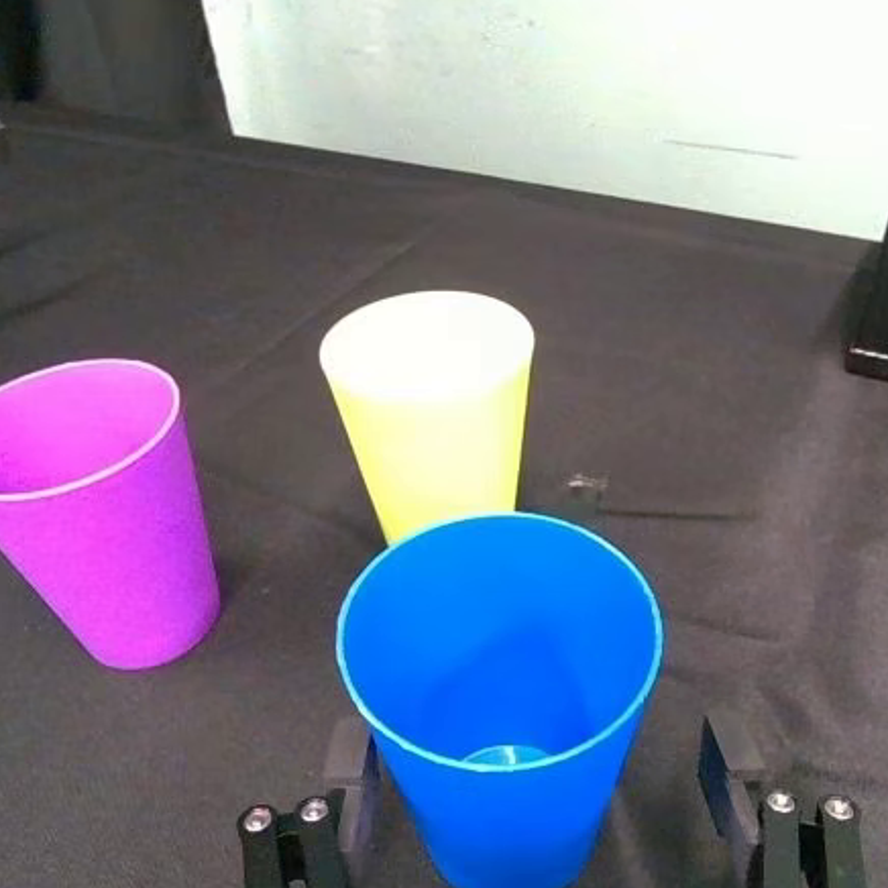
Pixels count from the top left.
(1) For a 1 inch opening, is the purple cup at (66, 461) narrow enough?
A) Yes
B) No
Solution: B
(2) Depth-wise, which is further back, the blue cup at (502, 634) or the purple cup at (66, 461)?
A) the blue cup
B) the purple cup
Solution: B
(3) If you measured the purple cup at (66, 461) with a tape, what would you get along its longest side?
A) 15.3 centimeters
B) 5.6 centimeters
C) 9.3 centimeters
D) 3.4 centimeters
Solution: C
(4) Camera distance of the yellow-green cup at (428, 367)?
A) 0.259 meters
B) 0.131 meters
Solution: A
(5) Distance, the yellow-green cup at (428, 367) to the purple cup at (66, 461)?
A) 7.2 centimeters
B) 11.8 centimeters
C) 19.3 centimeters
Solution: B
